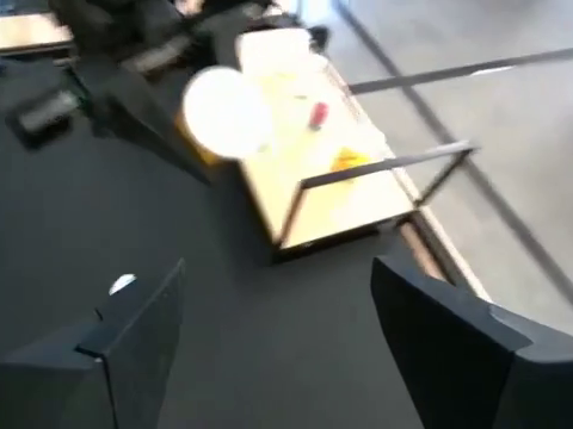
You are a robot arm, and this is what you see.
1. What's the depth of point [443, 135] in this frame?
It's 1963 mm away.
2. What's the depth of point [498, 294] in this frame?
It's 1534 mm away.
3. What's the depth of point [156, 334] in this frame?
It's 80 mm away.
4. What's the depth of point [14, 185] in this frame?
It's 481 mm away.
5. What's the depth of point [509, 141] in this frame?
It's 2020 mm away.
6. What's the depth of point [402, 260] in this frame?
It's 536 mm away.
